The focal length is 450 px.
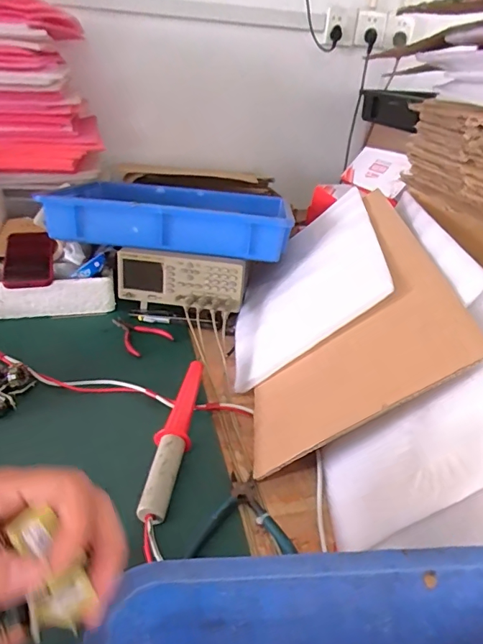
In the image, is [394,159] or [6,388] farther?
[394,159]

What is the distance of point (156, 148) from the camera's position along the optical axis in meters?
1.285

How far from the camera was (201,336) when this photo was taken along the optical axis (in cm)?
78.3

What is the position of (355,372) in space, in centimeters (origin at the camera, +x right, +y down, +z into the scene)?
(13.0, 5.8, 51.8)

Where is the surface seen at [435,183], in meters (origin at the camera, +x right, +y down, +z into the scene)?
(0.274, -0.195, 0.642)

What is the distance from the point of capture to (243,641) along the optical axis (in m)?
0.340

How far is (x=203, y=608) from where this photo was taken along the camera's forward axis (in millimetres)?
320

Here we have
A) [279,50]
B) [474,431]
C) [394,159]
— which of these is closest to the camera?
[474,431]

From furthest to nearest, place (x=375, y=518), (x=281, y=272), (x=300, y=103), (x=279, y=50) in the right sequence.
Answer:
(x=300, y=103) > (x=279, y=50) > (x=281, y=272) > (x=375, y=518)

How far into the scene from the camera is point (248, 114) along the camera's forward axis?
1.352 meters

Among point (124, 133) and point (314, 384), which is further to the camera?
point (124, 133)

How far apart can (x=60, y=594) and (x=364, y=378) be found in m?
0.366

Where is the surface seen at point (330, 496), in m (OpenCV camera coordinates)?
(0.096, 0.189, 0.491)

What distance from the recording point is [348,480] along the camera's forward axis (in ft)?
1.594

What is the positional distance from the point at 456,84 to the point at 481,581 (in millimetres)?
545

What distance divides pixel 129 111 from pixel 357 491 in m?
1.001

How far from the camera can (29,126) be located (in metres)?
0.859

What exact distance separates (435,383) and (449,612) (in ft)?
0.608

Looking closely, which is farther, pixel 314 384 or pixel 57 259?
pixel 57 259

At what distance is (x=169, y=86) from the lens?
107.4cm

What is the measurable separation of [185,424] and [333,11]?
1.068m

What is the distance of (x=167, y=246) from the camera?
758 mm

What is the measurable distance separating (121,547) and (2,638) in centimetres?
6.7
